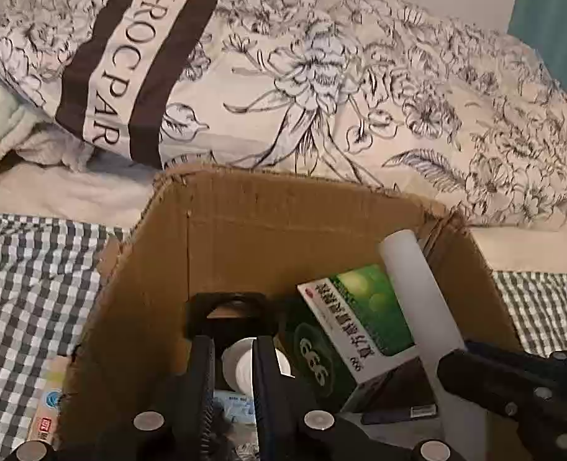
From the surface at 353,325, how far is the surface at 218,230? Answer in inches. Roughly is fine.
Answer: 5
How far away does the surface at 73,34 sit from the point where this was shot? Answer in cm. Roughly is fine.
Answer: 37
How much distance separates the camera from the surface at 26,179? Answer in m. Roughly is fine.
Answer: 0.47
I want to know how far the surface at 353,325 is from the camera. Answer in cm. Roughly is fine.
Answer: 26
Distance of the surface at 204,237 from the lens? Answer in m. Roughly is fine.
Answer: 0.30
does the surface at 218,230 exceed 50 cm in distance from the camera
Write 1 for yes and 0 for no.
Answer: 0
